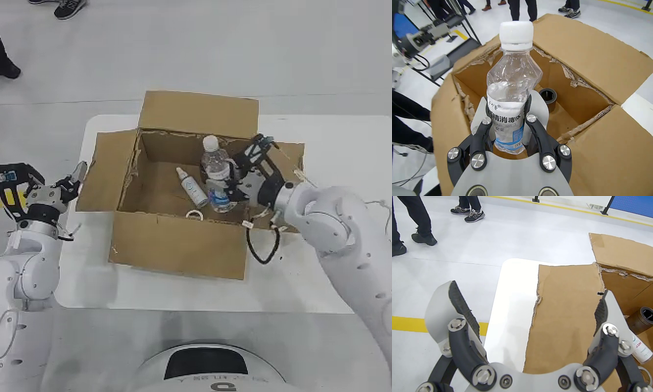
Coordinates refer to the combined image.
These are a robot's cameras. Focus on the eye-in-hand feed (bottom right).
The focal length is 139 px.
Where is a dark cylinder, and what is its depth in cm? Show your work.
Pixel: (644, 318)
Endpoints: (637, 311), (648, 329)
Size in the image = √((648 - 637)² + (329 - 311)²) = 21 px
Physical size ≈ 5.1 cm
Depth = focal length · physical size / size in the image = 139 · 5.1 / 21 = 33.8 cm
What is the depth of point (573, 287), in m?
0.254
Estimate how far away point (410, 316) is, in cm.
92.7
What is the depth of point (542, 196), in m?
2.525
